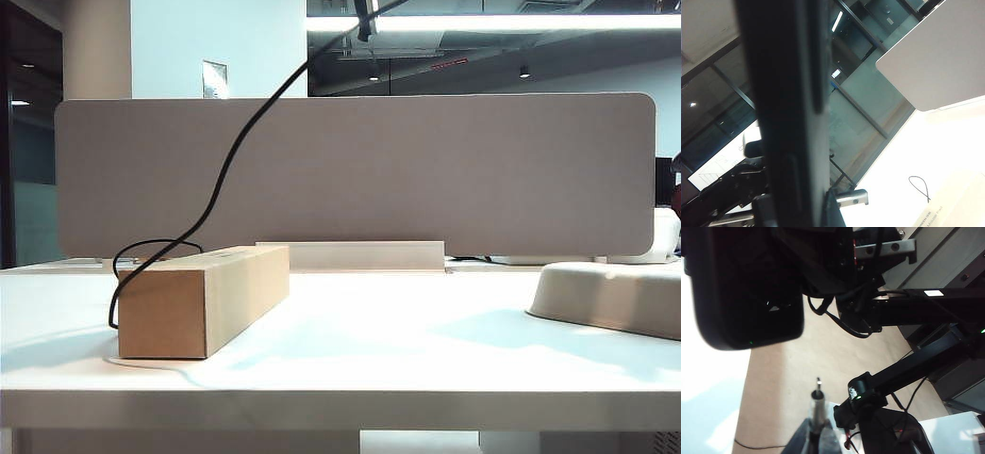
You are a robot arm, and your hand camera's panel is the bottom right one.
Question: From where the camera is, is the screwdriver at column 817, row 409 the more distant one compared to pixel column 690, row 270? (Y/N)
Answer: Y

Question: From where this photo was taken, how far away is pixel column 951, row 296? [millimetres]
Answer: 323 mm

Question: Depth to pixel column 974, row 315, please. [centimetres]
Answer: 33.5 cm

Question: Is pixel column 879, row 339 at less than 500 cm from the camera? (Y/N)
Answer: Y

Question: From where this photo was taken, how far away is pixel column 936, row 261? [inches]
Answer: 138.0 in

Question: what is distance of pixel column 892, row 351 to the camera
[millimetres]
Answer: 3219 mm

